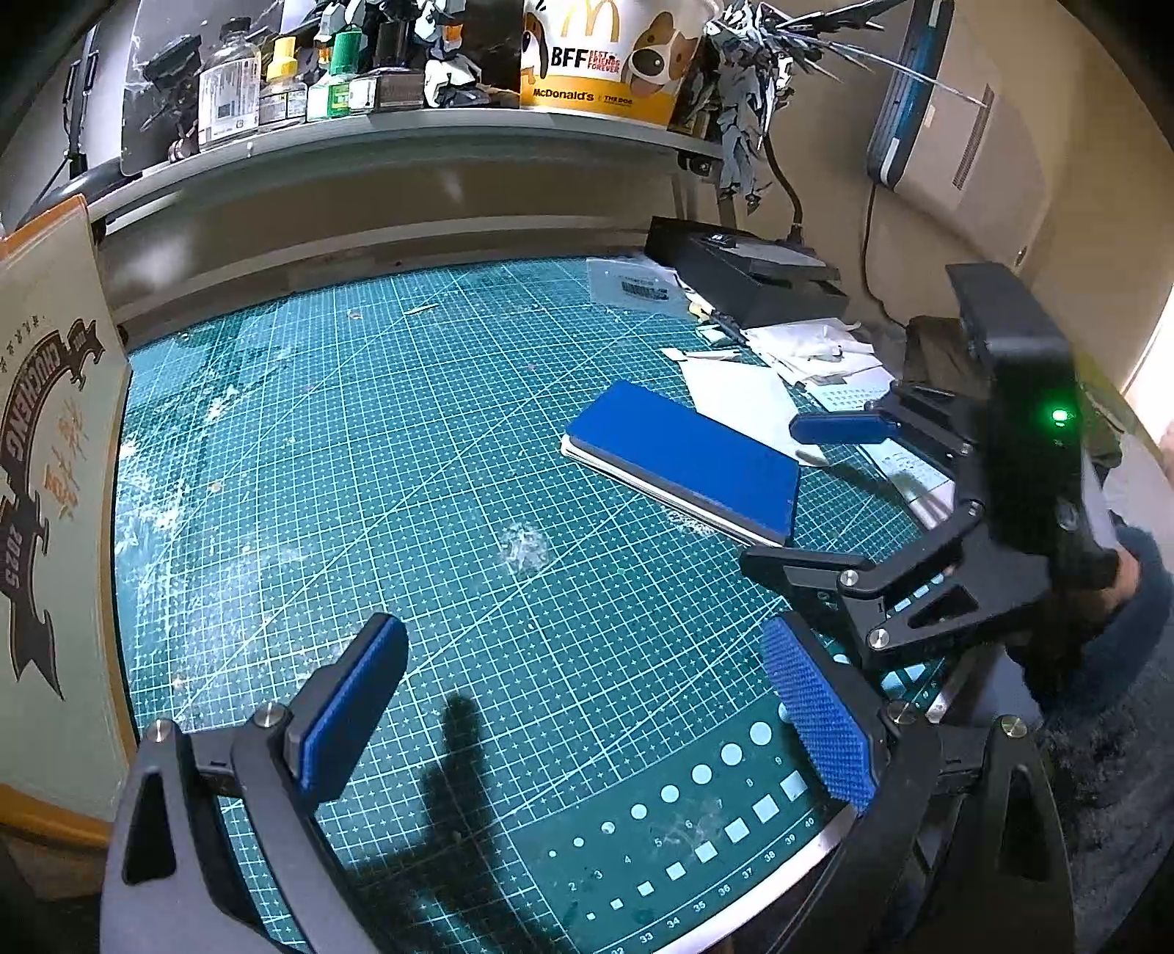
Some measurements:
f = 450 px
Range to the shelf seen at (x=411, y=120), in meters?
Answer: 0.221 m.
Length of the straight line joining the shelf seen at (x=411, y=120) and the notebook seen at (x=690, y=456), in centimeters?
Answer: 30.0 cm.
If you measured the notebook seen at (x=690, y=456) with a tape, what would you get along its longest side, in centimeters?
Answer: 11.6 cm.
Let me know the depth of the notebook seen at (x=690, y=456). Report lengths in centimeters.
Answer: 21.5 cm.
